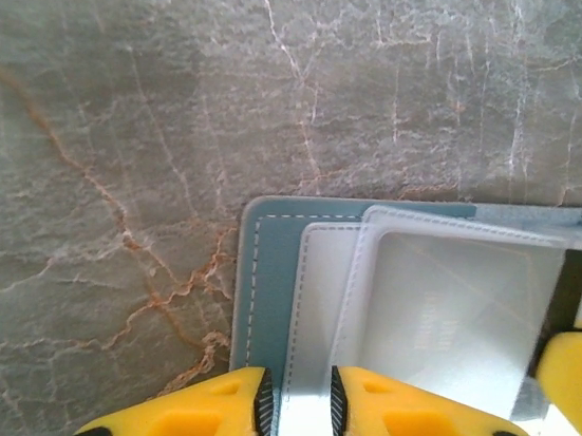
<question>Please tell me the depth of the point at x=214, y=417 as seen from the camera.
a. 215 mm
b. 121 mm
c. 68 mm
d. 38 mm</question>
<answer>c.</answer>
<question>Please tell me the depth of the point at x=260, y=126 as seen from the camera.
a. 128 mm
b. 80 mm
c. 50 mm</question>
<answer>b.</answer>
<question>Please tell me the depth of the point at x=454, y=233 as seen from the camera.
a. 98 mm
b. 67 mm</question>
<answer>a.</answer>
<question>Please tell me the depth of the point at x=130, y=140 as seen from the camera.
a. 44 mm
b. 72 mm</question>
<answer>b.</answer>
<question>Please tell me the depth of the point at x=445, y=342 as seen from the camera.
a. 65 mm
b. 269 mm
c. 167 mm
d. 104 mm</question>
<answer>d.</answer>
<question>Please tell me the depth of the point at x=426, y=6 as seen from the camera.
a. 19 mm
b. 41 mm
c. 86 mm
d. 183 mm</question>
<answer>c.</answer>
